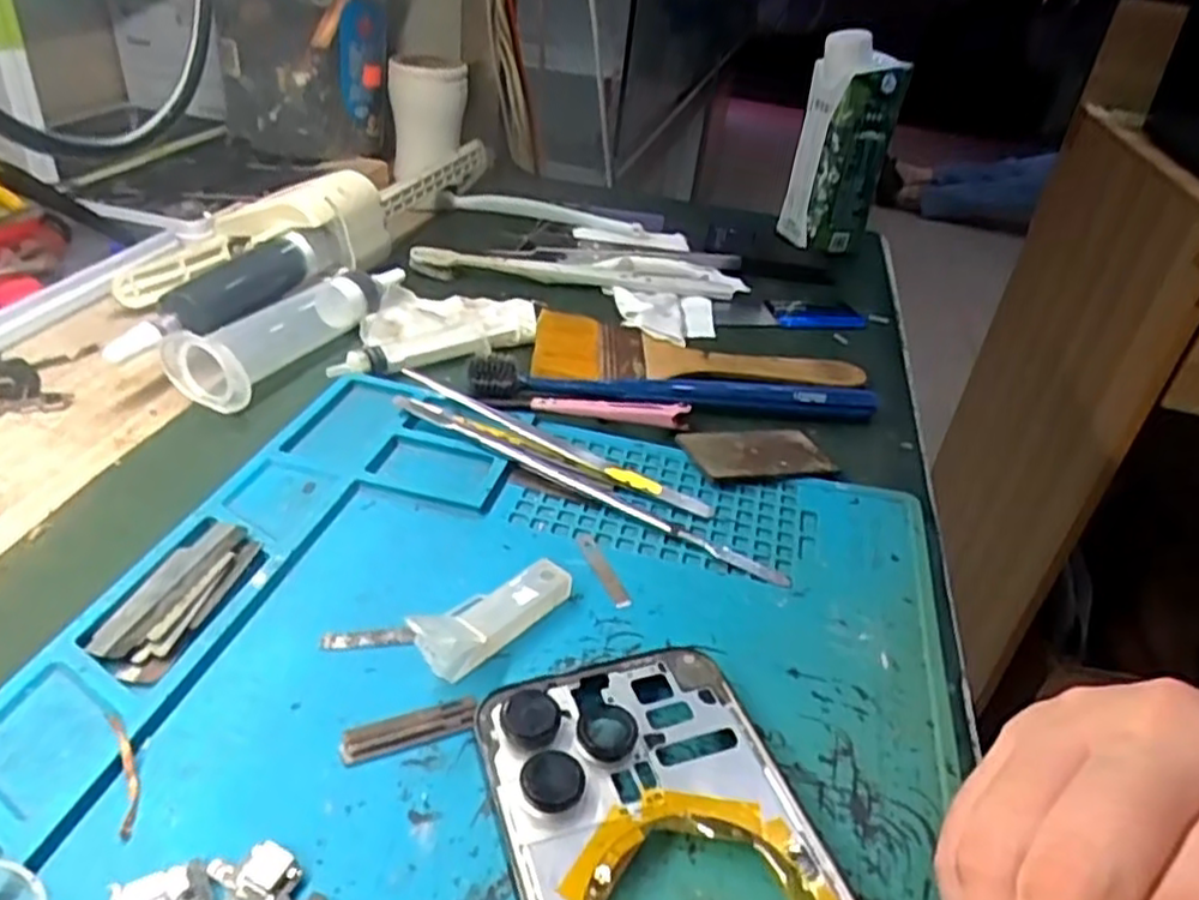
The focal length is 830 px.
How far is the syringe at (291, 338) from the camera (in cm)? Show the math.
Edge pixels: (161, 366), (405, 276)
True size parallel to the image plane ≈ 12.0 cm
Size in the image = sqrt((405 - 161)^2 + (366 - 276)^2) = 260 px
Depth = focal length * true size / size in the image = 830 * 12.0 / 260 = 38.3 cm
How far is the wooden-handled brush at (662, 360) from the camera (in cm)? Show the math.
Edge pixels: (536, 328), (863, 386)
True size parallel to the image plane ≈ 16.7 cm
Size in the image = sqrt((863 - 536)^2 + (386 - 328)^2) = 332 px
Depth = focal length * true size / size in the image = 830 * 16.7 / 332 = 41.8 cm
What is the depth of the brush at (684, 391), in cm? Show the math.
Edge pixels: (466, 375), (876, 401)
True size parallel to the image plane ≈ 18.4 cm
Size in the image = sqrt((876 - 466)^2 + (401 - 375)^2) = 411 px
Depth = focal length * true size / size in the image = 830 * 18.4 / 411 = 37.2 cm
